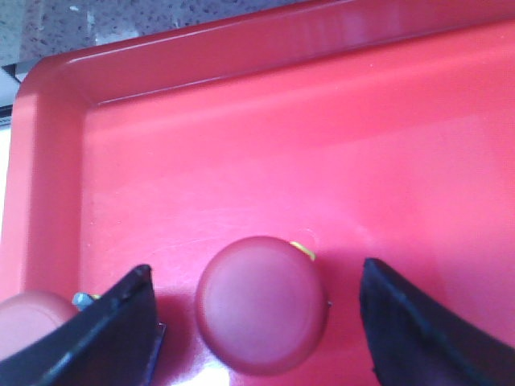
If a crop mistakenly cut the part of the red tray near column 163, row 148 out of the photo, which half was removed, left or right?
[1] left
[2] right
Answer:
[1] left
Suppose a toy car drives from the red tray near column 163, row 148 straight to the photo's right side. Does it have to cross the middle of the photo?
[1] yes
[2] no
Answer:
[1] yes
